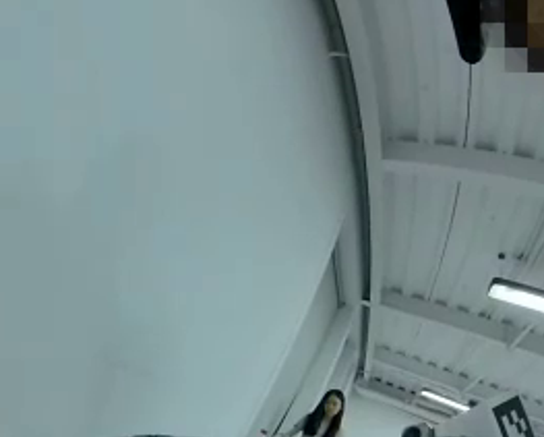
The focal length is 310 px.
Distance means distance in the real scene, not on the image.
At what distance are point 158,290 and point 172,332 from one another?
0.152 metres

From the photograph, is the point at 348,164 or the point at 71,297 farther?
the point at 348,164

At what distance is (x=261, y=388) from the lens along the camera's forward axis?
4.786ft

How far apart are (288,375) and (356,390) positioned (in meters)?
3.576

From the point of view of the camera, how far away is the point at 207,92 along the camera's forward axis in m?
0.853

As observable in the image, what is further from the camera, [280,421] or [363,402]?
[363,402]

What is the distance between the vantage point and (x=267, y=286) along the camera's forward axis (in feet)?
4.348

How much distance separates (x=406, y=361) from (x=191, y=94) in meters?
5.031

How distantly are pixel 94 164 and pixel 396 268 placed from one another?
3.187 m

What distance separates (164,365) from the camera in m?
0.778

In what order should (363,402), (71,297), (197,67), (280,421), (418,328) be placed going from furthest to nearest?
(363,402) → (418,328) → (280,421) → (197,67) → (71,297)

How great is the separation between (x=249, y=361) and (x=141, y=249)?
0.836 m

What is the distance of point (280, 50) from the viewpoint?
124.4 centimetres

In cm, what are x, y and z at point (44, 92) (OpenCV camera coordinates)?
(-36.5, -24.2, 43.8)

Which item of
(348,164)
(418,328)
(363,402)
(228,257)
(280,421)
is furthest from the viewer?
(363,402)

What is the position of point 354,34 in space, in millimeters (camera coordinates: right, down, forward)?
(448, -901, 1571)

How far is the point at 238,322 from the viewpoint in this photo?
113.5cm

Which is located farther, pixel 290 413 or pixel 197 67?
pixel 290 413

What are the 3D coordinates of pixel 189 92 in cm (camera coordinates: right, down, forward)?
(-19.2, -32.9, 78.4)

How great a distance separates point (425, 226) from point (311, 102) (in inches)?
65.39

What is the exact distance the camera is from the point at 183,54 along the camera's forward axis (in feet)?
2.472

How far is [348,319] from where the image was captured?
11.498 feet

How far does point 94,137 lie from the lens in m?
0.540
